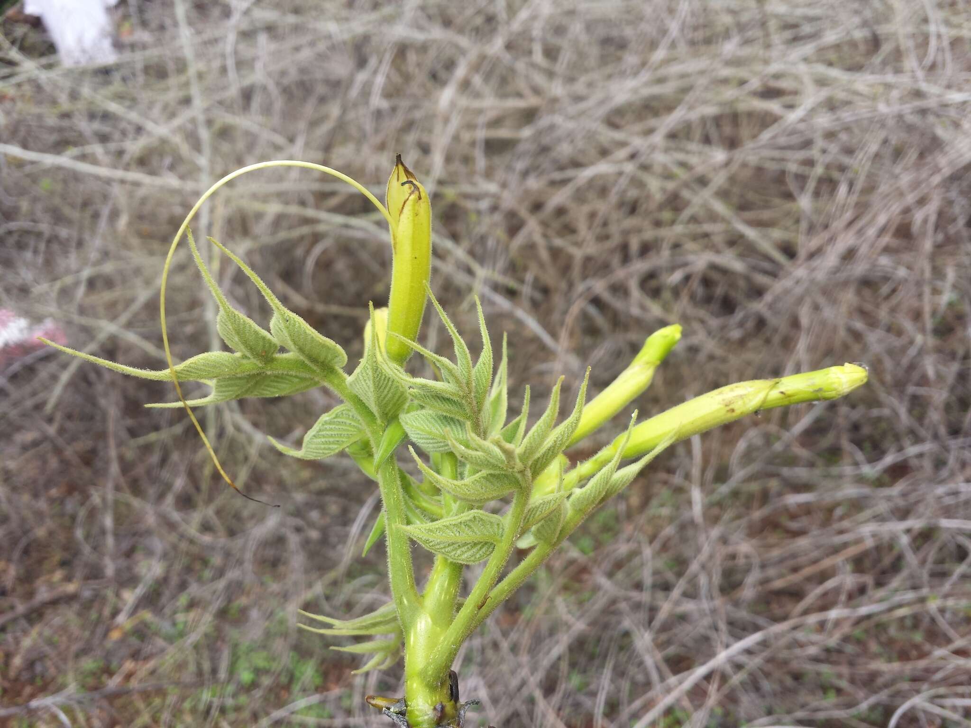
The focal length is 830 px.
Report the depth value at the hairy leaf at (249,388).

~0.145 m

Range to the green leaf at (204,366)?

~0.137 m

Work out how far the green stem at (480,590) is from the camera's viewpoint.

~0.135 m

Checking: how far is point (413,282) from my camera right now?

~0.147 m

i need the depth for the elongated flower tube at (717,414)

~0.159 m

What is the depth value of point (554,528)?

~0.135 m

